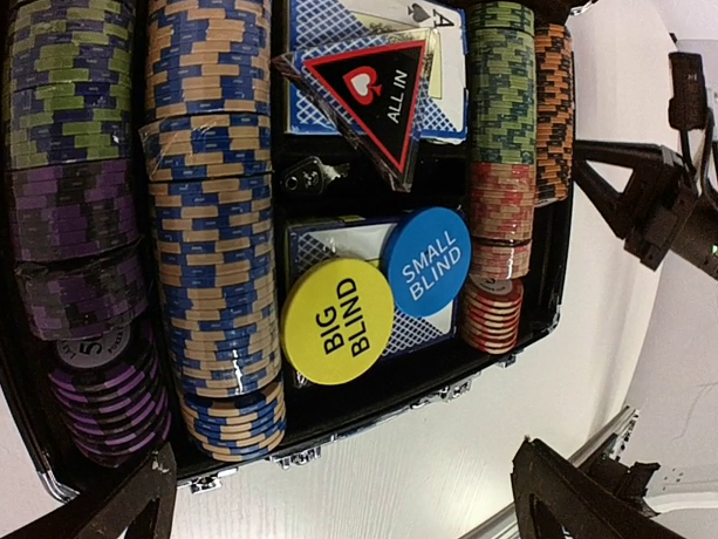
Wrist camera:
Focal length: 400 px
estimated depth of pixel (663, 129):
46.5 centimeters.
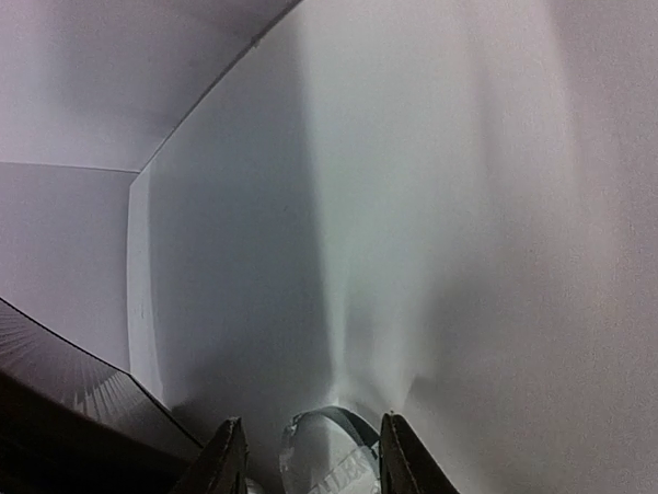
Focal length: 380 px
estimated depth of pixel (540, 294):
7.6 centimeters.
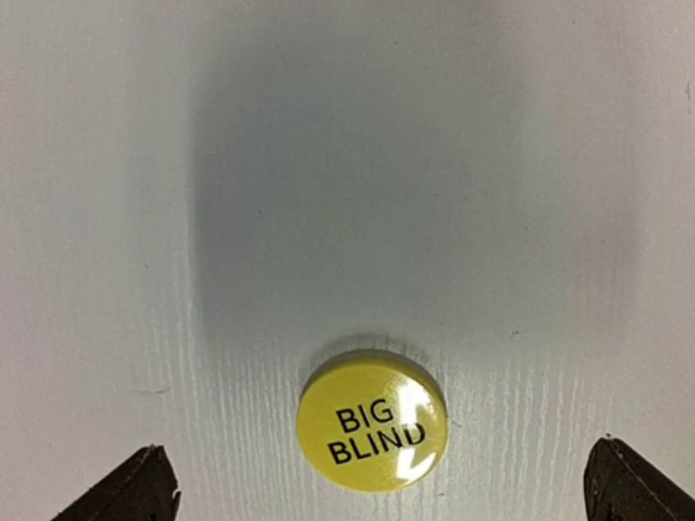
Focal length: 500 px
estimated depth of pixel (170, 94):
15.2 centimeters.
